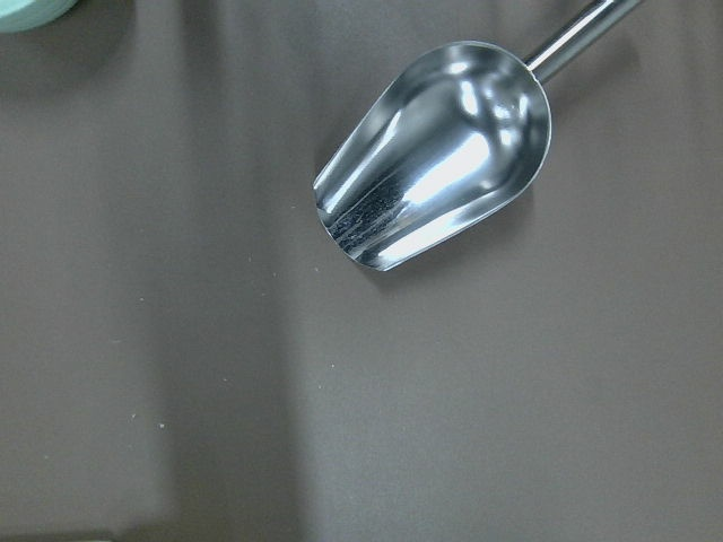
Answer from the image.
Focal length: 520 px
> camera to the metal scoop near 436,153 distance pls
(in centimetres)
30.9
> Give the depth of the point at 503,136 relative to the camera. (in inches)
12.0
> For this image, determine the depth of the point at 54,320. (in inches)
13.3
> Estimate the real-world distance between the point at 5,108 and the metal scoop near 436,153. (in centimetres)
27.8
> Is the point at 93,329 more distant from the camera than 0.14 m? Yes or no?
yes
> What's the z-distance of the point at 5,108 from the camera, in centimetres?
33.6
